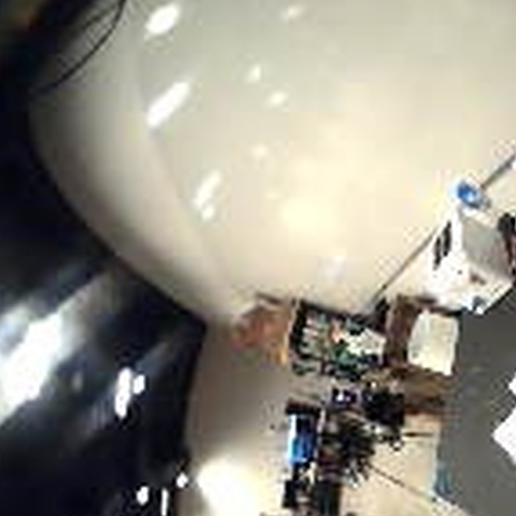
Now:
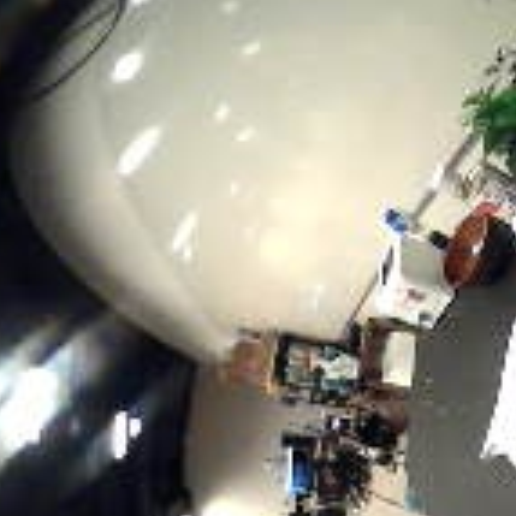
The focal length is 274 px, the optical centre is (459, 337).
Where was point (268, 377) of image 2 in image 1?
[284, 344]
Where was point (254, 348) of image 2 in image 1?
[271, 314]
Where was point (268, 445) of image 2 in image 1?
[273, 412]
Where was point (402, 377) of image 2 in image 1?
[437, 360]
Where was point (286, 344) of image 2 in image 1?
[304, 313]
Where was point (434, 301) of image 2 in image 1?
[494, 287]
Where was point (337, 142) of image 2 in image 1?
[405, 103]
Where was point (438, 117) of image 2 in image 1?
out of view
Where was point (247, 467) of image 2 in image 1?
[249, 432]
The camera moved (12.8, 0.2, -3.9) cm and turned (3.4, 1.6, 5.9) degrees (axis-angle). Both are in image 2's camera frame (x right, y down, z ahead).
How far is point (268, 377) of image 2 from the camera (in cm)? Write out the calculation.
Same point in image 1: (284, 344)
Lens distortion: too large to triangulate
Depth ≈ 202.6 cm
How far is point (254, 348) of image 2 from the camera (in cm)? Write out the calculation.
Same point in image 1: (271, 314)
Lens distortion: too large to triangulate
Depth ≈ 205.2 cm
